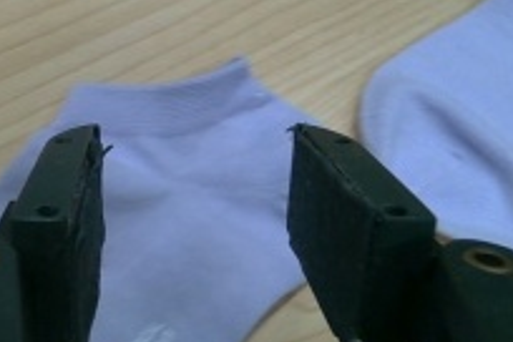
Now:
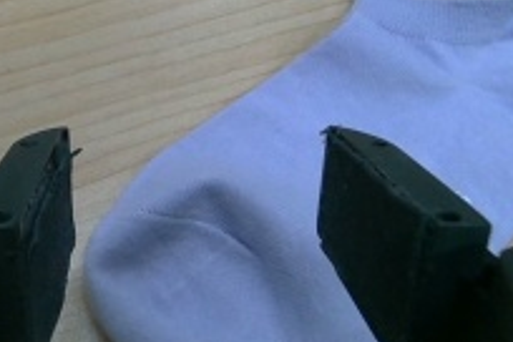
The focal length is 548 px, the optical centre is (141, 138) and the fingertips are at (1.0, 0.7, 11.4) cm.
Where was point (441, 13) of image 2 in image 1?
[153, 103]
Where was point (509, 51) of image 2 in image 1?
[236, 129]
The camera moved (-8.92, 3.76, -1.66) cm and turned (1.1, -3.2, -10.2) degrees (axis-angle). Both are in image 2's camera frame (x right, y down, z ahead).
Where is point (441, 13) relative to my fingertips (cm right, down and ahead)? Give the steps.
In image 1: (153, 103)
Lens distortion: small
Corrected for the turn = (153, 103) rotated by (-1.1, 3.2, 10.2) degrees = (189, 119)
Shift in x = 189 - 441 = -252 px
Pixels from centre = 189 - 141 = 48 px
Depth = (focal length * move right - pixels from centre * move ahead) / shift = (548 * (-8.92) - 48 * (-1.66)) / (-252) = (-4888.16 - (-79.68)) / (-252) = -4808.48 / (-252) = 19.1 cm
Right of the camera: about 10.6 cm
Down from the camera: about -4.4 cm
Offset = (right, down, depth) - fingertips = (10.6, -4.4, 19.1) - (1.0, 0.7, 11.4) = (9.6, -5.1, 7.7) cm
Would closing now pinch that exact spot? no
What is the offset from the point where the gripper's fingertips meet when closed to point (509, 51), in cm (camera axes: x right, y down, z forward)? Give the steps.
In image 1: (236, 129)
Lens distortion: small
Corrected for the turn = (236, 129) rotated by (-1.1, 3.2, 10.2) degrees = (267, 159)
Shift in x = 267 - 509 = -242 px
Pixels from centre = 267 - 141 = 126 px
Depth = (focal length * move right - pixels from centre * move ahead) / shift = (548 * (-8.92) - 126 * (-1.66)) / (-242) = (-4888.16 - (-209.16)) / (-242) = -4679 / (-242) = 19.3 cm
Right of the camera = (x - centre x) * depth / focal length = (509 - 141) * 19.3 / 548 = 13.0 cm
Down from the camera = (y - centre y) * depth / focal length = (51 - 138) * 19.3 / 548 = -3.1 cm
Offset = (right, down, depth) - fingertips = (13.0, -3.1, 19.3) - (1.0, 0.7, 11.4) = (12.0, -3.8, 7.9) cm
Would closing now pinch that exact spot? no
